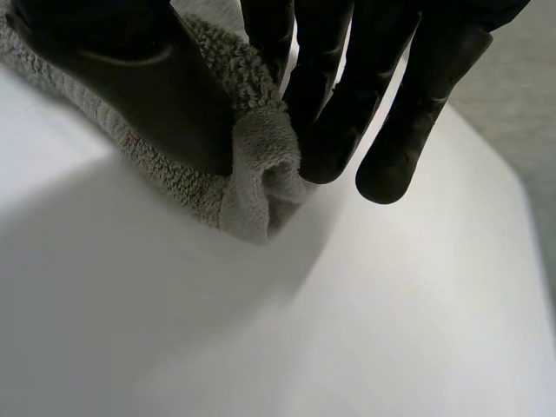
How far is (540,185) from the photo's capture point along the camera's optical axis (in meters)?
0.546

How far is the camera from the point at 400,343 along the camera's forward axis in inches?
7.46

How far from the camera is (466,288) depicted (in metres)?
0.251

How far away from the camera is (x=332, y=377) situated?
156mm

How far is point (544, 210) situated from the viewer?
0.562 m

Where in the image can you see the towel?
(261, 174)

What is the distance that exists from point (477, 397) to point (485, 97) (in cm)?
47.1

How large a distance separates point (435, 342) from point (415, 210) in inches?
3.71

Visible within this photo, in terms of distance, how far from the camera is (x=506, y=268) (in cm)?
31.0

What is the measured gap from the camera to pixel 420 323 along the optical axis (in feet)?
0.675

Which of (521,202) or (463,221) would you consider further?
(521,202)

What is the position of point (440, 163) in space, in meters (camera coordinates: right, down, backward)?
(0.172, -0.043, -0.353)

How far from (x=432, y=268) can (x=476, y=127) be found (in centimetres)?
41.9

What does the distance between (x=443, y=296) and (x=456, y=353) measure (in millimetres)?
35

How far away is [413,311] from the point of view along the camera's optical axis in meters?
0.206

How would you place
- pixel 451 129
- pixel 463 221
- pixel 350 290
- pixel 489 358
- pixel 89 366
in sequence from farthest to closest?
pixel 451 129, pixel 463 221, pixel 489 358, pixel 350 290, pixel 89 366

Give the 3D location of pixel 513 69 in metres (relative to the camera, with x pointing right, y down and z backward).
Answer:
(0.348, -0.199, -0.494)

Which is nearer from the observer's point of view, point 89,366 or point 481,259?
point 89,366
